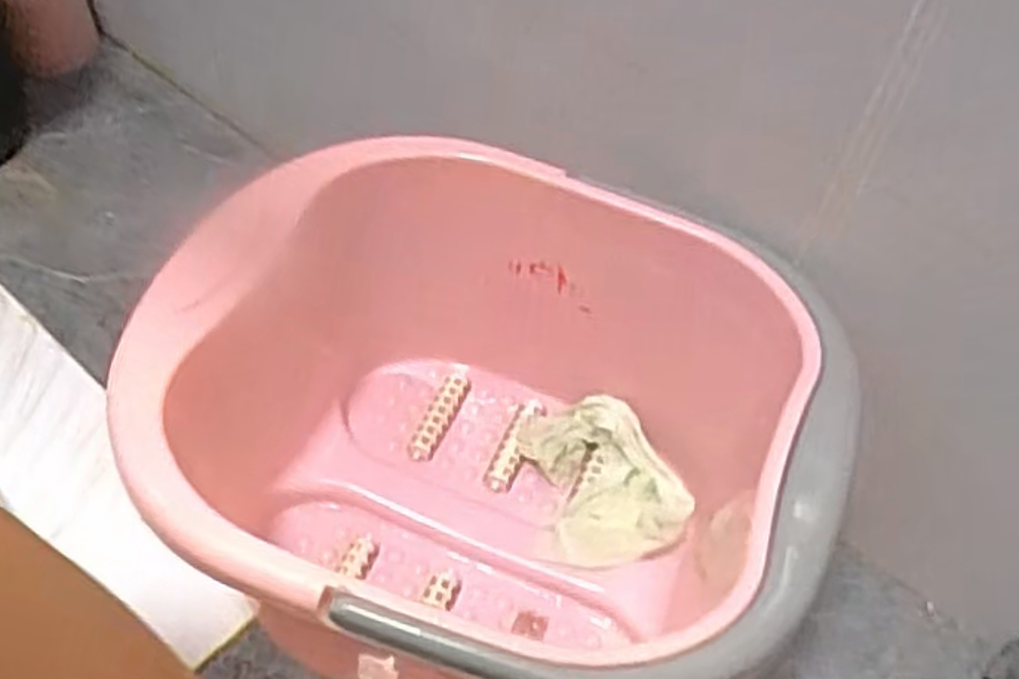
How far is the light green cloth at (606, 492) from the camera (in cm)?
68.2
